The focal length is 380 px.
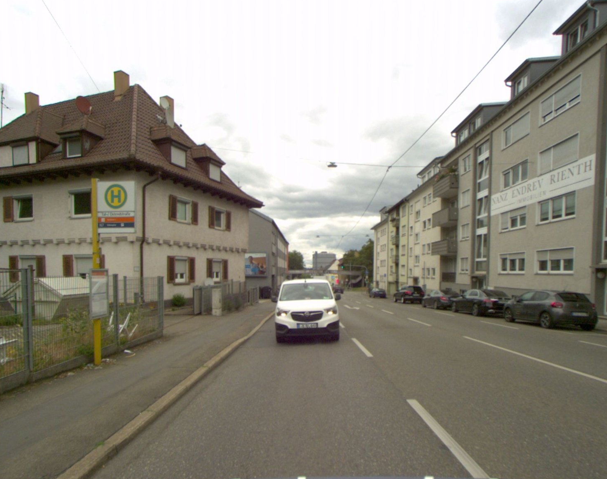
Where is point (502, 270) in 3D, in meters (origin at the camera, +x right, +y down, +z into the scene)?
(13.35, 2.18, 25.17)

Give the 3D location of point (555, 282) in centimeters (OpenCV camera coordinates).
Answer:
(1317, 233, 1960)

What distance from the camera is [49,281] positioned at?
14.8 m

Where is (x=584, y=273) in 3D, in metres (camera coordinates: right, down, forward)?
(13.16, 1.66, 17.61)

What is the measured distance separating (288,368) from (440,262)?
105 ft

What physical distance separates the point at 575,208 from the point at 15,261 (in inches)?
1095

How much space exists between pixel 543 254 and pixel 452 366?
17.3 meters

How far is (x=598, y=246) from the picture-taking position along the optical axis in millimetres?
16774

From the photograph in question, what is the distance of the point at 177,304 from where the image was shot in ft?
58.7

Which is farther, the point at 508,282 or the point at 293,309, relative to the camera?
the point at 508,282

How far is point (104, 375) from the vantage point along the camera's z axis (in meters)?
6.42

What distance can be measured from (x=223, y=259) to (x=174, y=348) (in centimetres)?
1323

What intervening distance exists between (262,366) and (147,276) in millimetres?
10832

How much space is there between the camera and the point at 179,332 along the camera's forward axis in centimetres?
1189

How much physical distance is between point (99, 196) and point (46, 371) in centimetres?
300

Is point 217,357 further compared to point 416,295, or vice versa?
point 416,295

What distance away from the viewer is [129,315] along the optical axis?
9840 mm

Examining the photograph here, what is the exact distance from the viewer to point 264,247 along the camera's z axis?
43.5 meters

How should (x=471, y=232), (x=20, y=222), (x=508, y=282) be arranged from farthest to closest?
(x=471, y=232) > (x=508, y=282) > (x=20, y=222)

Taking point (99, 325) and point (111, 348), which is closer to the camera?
point (99, 325)

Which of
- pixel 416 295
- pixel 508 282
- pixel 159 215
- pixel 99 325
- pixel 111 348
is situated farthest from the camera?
pixel 416 295

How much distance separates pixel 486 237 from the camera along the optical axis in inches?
1116

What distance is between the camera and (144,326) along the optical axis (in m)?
9.44
